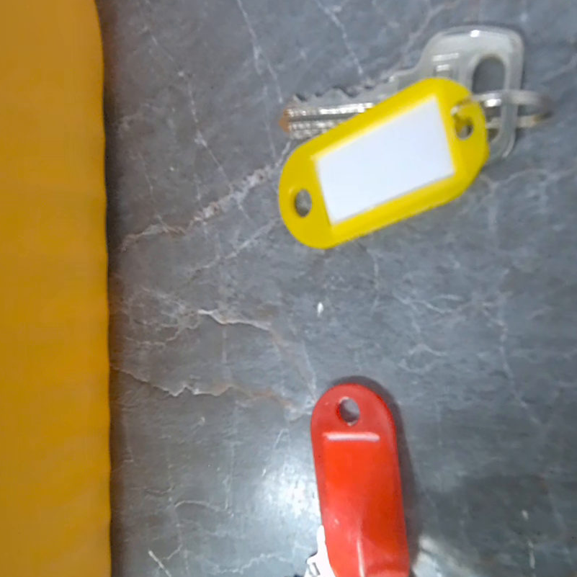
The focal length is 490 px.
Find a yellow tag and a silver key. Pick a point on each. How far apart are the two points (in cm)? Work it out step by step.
Yellow tag: pixel (399, 160), depth ≈ 9.8 cm
Silver key: pixel (457, 49), depth ≈ 9.3 cm
Gap in the image plane ≈ 2.1 cm
Depth gap = 9.8 - 9.3 = 0.5 cm
Total distance = √(gap in the image plane² + depth gap²) = √(2.1² + 0.5²) = 2.2 cm
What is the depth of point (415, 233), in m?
0.102
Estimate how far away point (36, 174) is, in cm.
11.3
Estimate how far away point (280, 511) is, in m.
0.129
